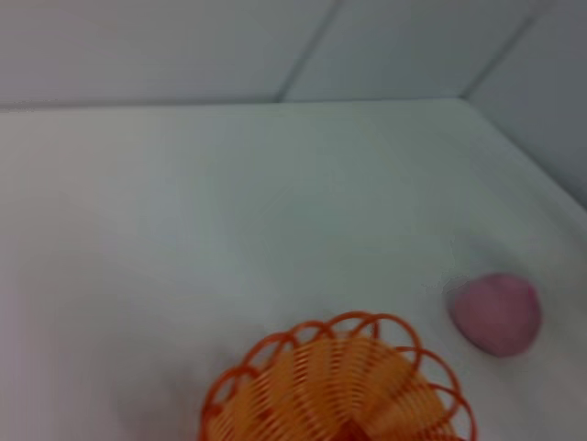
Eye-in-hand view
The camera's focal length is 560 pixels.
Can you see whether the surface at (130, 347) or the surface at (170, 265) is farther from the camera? the surface at (170, 265)
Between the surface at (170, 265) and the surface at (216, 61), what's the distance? 7.4 inches
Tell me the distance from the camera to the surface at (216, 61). 17.3 inches
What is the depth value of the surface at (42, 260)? 11.4 inches
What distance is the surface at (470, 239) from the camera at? 21.1 inches
